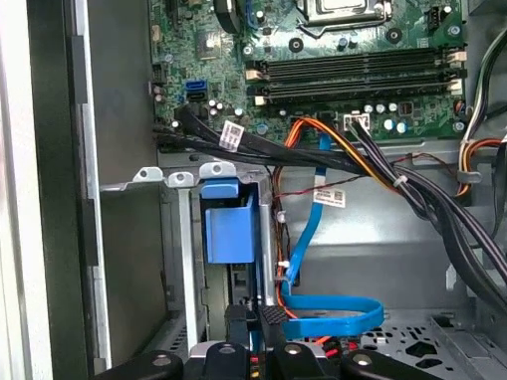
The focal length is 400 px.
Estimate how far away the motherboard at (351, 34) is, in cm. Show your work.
Physical span ≈ 24.5 cm
Opposite edges: (150, 34), (463, 34)
Span in pixels = 463 − 150 = 313 px
Depth = focal length × physical span ÷ span in pixels = 400 × 24.5 ÷ 313 = 31.3 cm
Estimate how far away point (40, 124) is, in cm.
18.0
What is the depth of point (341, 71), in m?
0.304
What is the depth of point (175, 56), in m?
0.331
